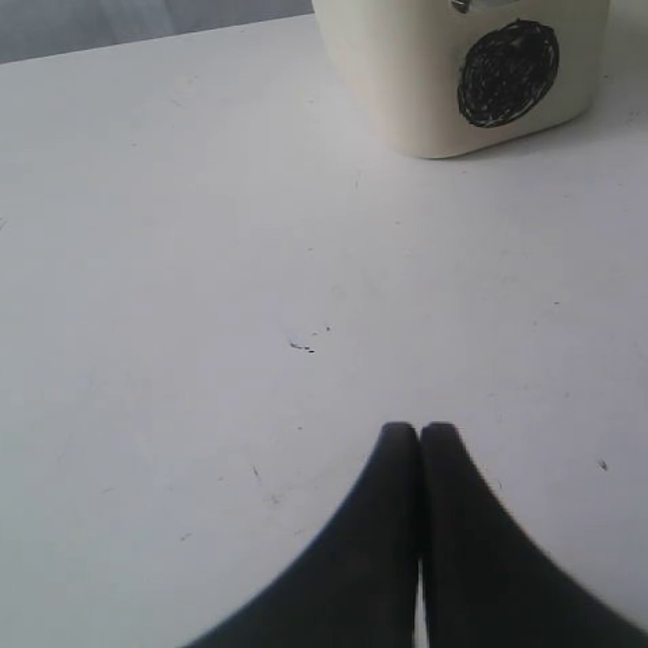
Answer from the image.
The side offset from the fingertips to the circle bin at pixel (386, 80) works out to 15 mm to the left.
The axial distance from the jaws to the circle bin at pixel (386, 80) is 299 mm.
The gripper, to aim squarely at the circle bin at pixel (386, 80), must move in the image up.
